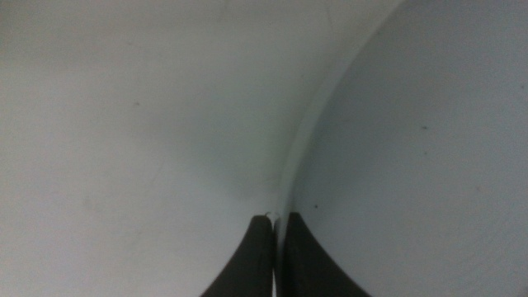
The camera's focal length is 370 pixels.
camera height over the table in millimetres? The camera is at 120 mm.
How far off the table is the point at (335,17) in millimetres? It's 0 mm up.
